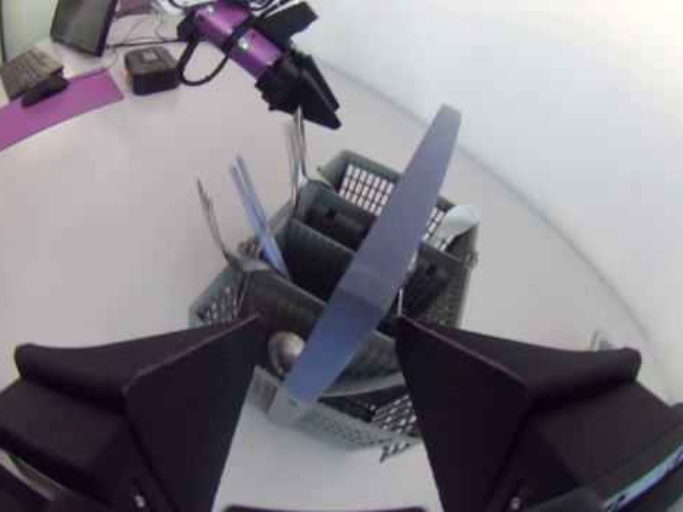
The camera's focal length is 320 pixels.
How far off is the point at 588,191 from whoever took this picture?
Answer:
Estimated at 0.503 m.
Does the point at 488,115 appear closer to the camera than the point at 579,96 in this picture?
Answer:
No.
Looking at this photo, what's the depth of the point at 336,201?
Answer:
It's 0.290 m away.
